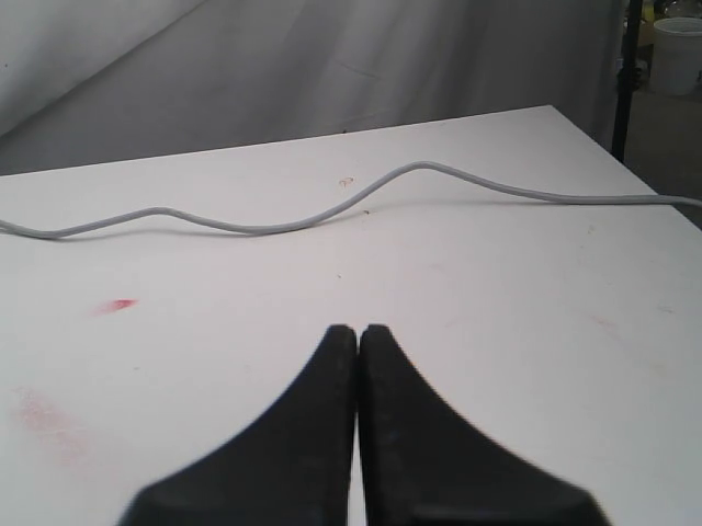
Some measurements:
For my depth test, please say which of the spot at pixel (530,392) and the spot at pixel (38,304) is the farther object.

spot at pixel (38,304)

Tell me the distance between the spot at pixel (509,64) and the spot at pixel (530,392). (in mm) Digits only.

772

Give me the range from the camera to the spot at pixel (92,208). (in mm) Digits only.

576

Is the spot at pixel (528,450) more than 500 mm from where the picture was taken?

Nope

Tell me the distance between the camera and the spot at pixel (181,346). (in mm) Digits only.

390

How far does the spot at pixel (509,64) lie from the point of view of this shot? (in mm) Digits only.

964

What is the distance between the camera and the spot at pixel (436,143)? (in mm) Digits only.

638

